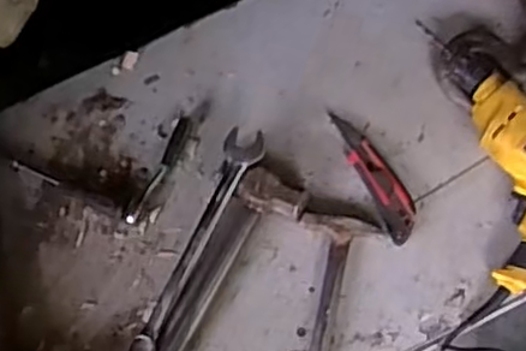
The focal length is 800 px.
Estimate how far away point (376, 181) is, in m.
0.943
